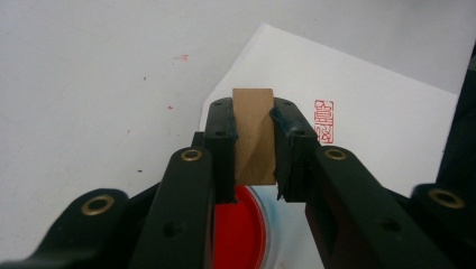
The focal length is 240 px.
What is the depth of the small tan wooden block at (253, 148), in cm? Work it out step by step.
Actual size ≈ 3.9 cm
Opposite edges: (252, 88), (255, 183)
Apparent size = √((255 - 252)² + (183 - 88)²) = 95 px
Depth = focal length · actual size / apparent size = 240 · 3.9 / 95 = 9.9 cm
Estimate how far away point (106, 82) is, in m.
0.187
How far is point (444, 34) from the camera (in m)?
0.187
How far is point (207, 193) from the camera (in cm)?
6.1
